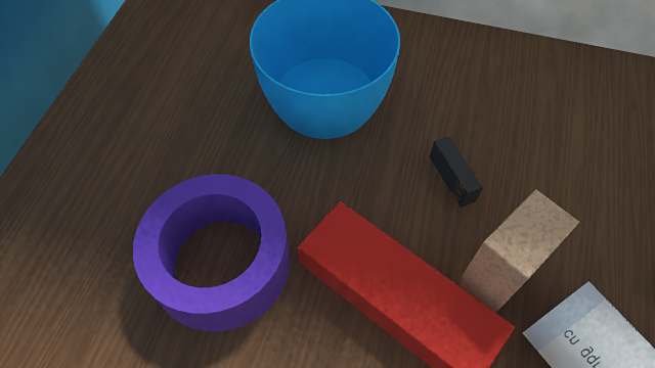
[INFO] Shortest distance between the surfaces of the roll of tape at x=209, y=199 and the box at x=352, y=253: 0.8 cm
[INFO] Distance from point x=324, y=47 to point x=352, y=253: 23.3 cm
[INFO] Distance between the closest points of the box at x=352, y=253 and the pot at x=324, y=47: 7.3 cm
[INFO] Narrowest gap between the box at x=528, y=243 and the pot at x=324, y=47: 14.8 cm
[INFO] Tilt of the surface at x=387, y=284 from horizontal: 0°
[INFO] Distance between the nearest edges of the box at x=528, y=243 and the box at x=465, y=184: 4.1 cm
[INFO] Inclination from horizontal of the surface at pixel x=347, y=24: 81°
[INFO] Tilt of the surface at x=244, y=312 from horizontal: 90°
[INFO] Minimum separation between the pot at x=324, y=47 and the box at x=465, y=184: 5.9 cm
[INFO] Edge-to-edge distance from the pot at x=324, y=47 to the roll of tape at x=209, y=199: 7.4 cm
